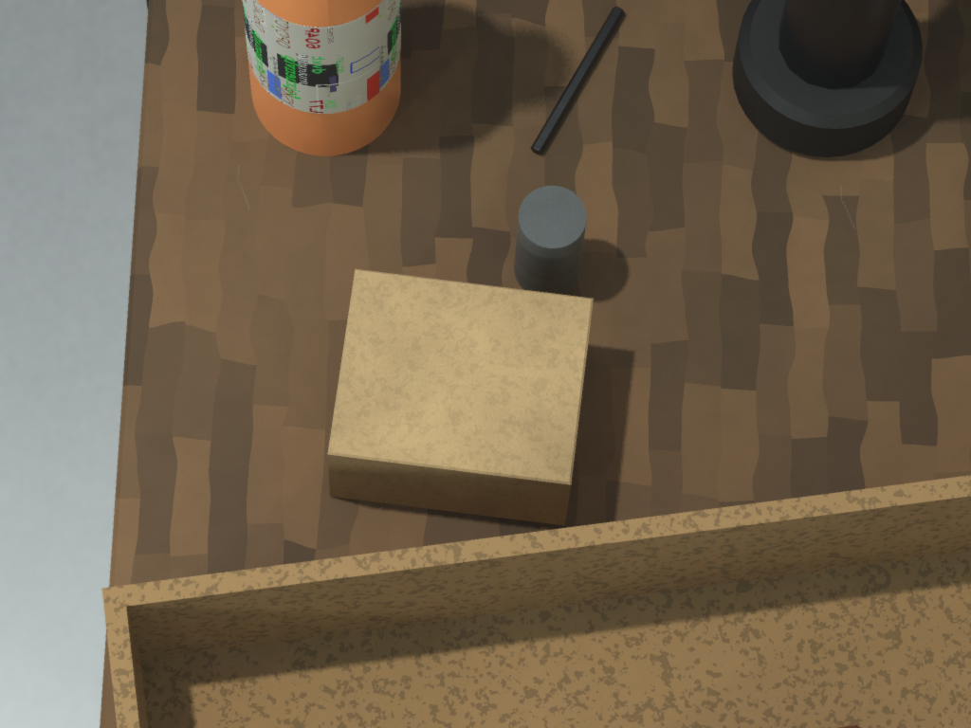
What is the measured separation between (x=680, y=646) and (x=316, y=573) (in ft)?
0.504

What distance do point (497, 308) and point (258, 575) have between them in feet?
0.473

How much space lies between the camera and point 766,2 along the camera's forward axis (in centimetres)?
132.0

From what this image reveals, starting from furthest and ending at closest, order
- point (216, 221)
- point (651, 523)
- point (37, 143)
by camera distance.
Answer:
point (37, 143) > point (216, 221) > point (651, 523)

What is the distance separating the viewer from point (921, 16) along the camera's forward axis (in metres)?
1.359

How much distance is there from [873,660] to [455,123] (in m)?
0.273

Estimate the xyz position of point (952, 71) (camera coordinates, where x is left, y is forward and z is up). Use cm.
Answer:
(-18.9, 135.1, 11.8)

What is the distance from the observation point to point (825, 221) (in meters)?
1.326

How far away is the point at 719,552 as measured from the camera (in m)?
1.228

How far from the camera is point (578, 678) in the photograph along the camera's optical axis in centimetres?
125.4

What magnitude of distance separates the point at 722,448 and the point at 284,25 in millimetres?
237

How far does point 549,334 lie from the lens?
49.29 inches

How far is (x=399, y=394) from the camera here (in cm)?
124.2

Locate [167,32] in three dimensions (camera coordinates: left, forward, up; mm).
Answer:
(128, 1348, 134)

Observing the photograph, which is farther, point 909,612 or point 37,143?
point 37,143

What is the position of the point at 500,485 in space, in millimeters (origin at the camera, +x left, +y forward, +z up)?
(-5, 1243, -45)

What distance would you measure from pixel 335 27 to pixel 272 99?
81 mm

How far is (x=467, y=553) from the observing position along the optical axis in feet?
3.921

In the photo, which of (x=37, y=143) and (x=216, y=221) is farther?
(x=37, y=143)

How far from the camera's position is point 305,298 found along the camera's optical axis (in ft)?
4.295

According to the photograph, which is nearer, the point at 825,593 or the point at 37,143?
the point at 825,593

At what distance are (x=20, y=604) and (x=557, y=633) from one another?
37.49 inches

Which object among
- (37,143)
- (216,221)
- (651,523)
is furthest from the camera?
(37,143)
